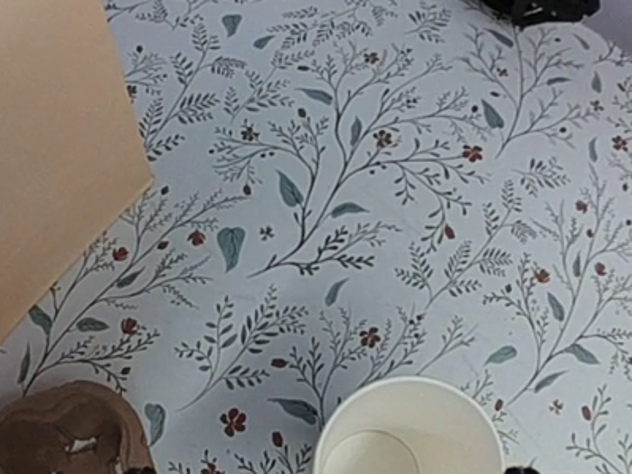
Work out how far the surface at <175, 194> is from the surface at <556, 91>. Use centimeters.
About 36.3cm.
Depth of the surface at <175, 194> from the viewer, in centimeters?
About 38.7cm.
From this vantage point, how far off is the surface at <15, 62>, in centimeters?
About 21.1cm.
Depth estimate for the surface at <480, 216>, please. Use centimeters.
About 40.1cm.
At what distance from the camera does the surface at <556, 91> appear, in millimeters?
About 472mm.
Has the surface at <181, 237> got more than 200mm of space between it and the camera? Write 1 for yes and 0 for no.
1
